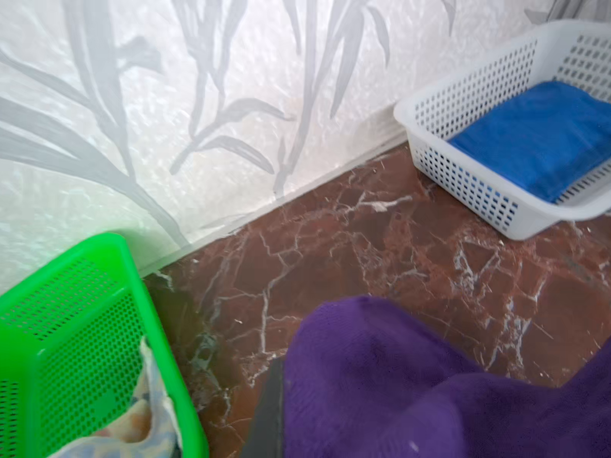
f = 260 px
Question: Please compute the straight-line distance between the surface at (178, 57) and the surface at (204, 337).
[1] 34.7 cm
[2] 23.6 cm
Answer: 1

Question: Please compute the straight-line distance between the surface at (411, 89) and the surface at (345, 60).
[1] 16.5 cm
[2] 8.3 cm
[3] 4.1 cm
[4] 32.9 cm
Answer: 1

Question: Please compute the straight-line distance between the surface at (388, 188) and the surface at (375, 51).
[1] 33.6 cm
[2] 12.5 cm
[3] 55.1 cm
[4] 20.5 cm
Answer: 4

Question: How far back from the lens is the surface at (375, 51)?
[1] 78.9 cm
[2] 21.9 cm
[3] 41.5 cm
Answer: 3

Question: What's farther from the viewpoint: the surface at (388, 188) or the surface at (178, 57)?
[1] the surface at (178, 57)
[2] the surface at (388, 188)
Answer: 2

